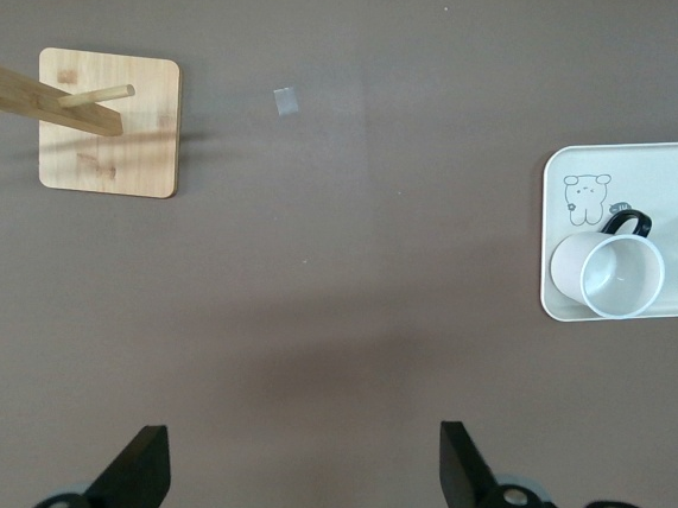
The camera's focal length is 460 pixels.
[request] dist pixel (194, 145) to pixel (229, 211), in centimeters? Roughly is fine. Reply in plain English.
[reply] Measured point to point, pixel (194, 145) and pixel (229, 211) are 9 cm apart.
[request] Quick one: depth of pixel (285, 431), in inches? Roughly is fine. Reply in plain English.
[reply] Pixel (285, 431) is at a depth of 24 in.
